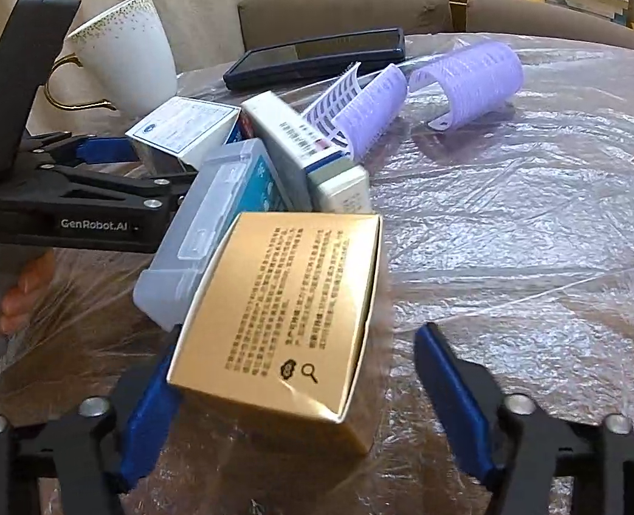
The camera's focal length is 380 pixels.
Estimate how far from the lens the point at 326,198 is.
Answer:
13 cm
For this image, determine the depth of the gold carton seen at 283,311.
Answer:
9 cm
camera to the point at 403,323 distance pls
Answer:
14 cm
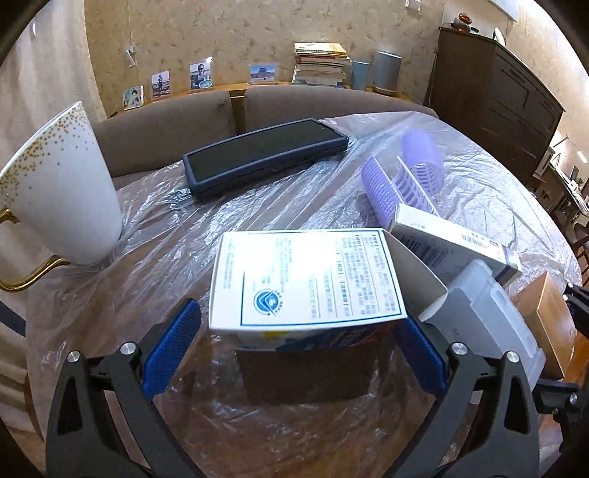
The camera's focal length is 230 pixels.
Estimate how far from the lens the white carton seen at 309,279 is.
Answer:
9 cm
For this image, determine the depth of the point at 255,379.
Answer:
10 cm
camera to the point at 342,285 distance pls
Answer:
8 cm
